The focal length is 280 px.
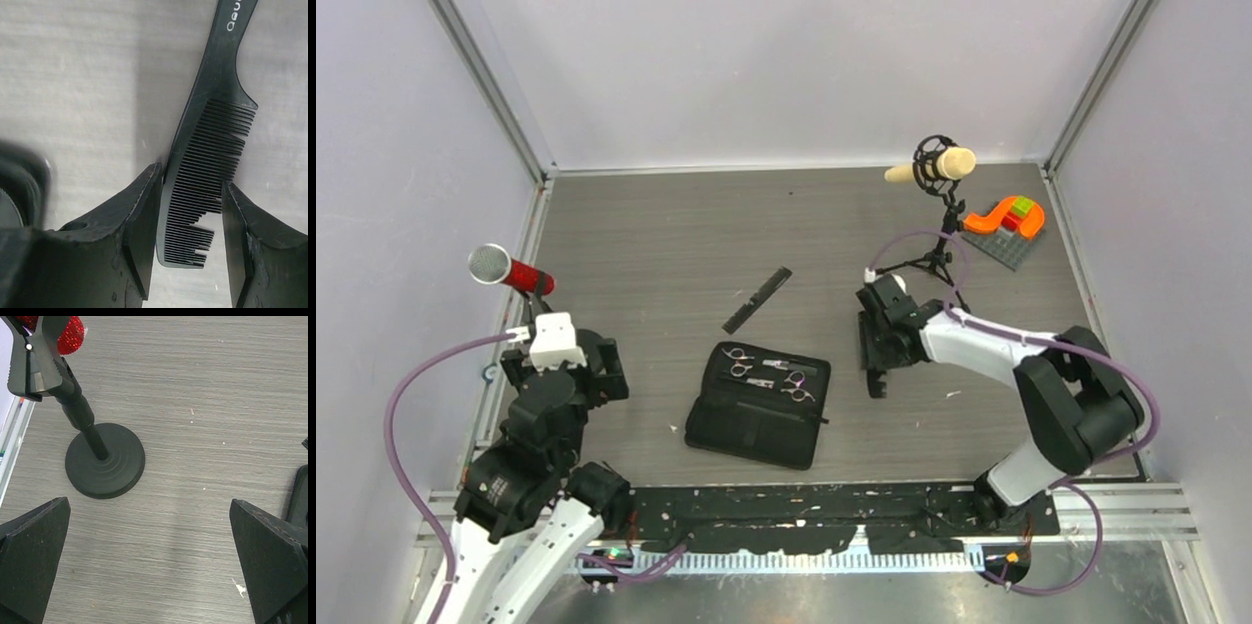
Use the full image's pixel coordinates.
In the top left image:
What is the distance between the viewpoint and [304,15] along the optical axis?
0.108 m

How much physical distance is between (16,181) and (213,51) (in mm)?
121

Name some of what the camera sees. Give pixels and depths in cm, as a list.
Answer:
- comb [208,148]: 13.8 cm

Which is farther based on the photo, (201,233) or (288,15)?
(201,233)

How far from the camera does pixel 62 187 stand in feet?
0.556

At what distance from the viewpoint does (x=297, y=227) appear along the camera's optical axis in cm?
15.0

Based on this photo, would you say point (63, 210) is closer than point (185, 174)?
No

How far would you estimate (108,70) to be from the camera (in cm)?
13.5

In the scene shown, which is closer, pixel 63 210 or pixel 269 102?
pixel 269 102

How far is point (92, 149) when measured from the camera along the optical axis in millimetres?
155

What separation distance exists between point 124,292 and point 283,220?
11.4cm

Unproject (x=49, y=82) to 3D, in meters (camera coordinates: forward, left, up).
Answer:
(0.144, 0.049, 0.035)

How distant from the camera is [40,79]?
0.473ft

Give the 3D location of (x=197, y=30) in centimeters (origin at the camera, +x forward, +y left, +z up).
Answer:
(11.9, -1.9, 5.4)

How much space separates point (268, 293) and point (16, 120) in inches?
5.70

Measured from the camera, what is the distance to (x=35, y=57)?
0.459 ft

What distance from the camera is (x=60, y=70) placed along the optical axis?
0.140m

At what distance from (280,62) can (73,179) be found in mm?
125
